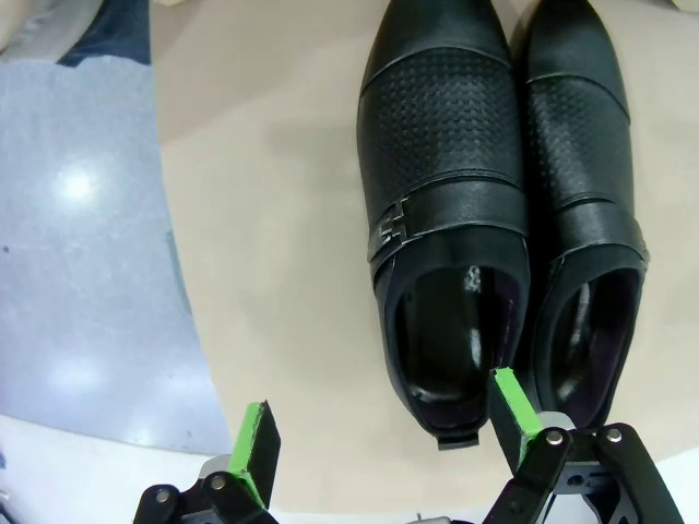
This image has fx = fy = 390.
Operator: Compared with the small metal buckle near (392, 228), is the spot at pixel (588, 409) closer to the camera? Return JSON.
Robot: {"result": false}
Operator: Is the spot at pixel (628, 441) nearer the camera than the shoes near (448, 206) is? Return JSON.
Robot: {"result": true}
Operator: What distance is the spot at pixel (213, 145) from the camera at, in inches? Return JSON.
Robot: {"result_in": 9.4}
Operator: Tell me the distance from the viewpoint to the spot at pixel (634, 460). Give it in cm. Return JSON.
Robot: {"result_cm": 7.6}
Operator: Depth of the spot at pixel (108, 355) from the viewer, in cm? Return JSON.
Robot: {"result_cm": 135.8}
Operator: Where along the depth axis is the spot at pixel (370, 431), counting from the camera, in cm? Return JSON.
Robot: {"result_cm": 31.6}
